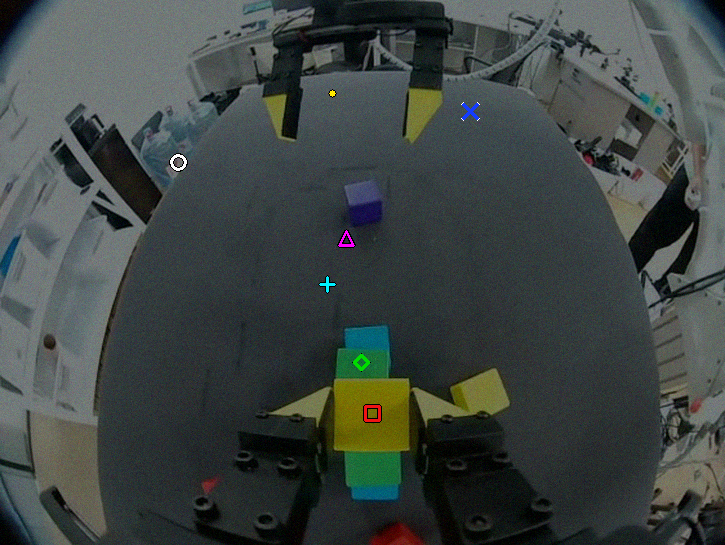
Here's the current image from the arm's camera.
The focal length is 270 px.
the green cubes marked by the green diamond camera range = 15 centimeters.
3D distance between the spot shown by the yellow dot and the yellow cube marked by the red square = 52 centimeters.
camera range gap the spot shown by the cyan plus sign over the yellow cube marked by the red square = 14 centimeters.
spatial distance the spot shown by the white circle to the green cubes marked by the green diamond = 211 centimeters.
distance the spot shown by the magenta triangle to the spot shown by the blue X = 34 centimeters.
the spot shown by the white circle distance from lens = 153 centimeters.
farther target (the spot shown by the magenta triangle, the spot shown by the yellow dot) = The spot shown by the yellow dot.
